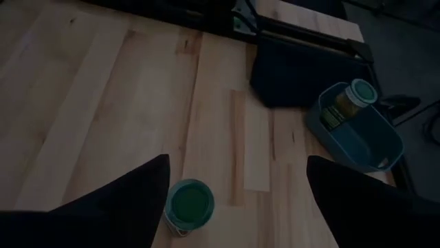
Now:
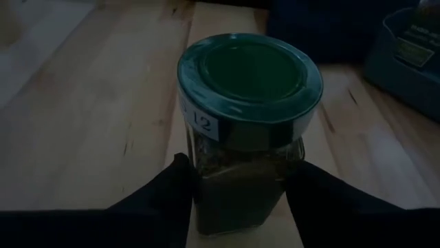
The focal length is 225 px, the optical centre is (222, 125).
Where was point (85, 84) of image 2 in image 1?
[131, 115]
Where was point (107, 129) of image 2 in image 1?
[149, 151]
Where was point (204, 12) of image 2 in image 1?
[208, 46]
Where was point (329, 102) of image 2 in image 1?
[278, 139]
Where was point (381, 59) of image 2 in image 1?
[314, 117]
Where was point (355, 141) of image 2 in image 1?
[284, 168]
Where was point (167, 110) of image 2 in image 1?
[182, 139]
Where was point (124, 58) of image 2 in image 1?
[153, 93]
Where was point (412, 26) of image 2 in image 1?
[332, 106]
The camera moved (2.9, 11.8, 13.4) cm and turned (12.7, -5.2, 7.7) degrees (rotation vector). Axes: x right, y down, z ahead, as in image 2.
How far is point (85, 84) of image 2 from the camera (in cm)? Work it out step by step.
Match in image 1: (131, 115)
Lens distortion: small
With the camera's turn undone = (131, 115) rotated by (-12.7, 5.2, -7.7) degrees = (155, 176)
Shift in y = 176 - 84 = 92 px
Pixels from centre = 176 - 125 = 51 px
Depth = (focal length · move down - pixels from centre · move ahead) / shift = (225 · 11.8 - 51 · 13.4) / 92 = (2655 - 683.4) / 92 = 1971.6 / 92 = 21.4 cm
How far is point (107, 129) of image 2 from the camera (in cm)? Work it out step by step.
Match in image 1: (149, 151)
Lens distortion: small
With the camera's turn undone = (149, 151) rotated by (-12.7, 5.2, -7.7) degrees = (175, 211)
Shift in y = 211 - 129 = 82 px
Pixels from centre = 211 - 125 = 86 px
Depth = (focal length · move down - pixels from centre · move ahead) / shift = (225 · 11.8 - 86 · 13.4) / 82 = (2655 - 1152.4) / 82 = 1502.6 / 82 = 18.3 cm
